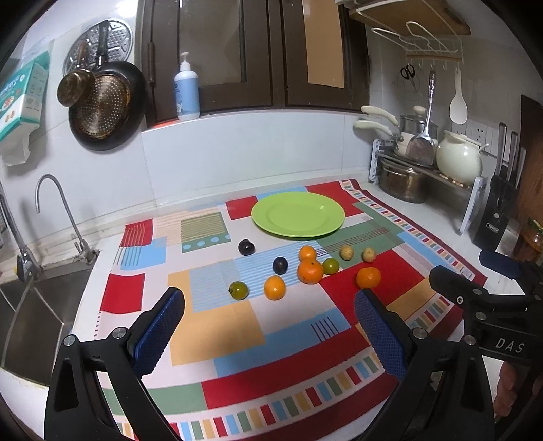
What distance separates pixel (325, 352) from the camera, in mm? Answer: It's about 217 millimetres away.
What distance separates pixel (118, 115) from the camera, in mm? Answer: It's about 316 millimetres away.
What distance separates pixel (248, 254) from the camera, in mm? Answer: It's about 381 millimetres away.
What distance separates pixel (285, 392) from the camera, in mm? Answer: It's about 177 millimetres away.
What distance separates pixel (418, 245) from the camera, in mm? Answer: It's about 376 millimetres away.
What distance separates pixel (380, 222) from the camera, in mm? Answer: It's about 463 millimetres away.
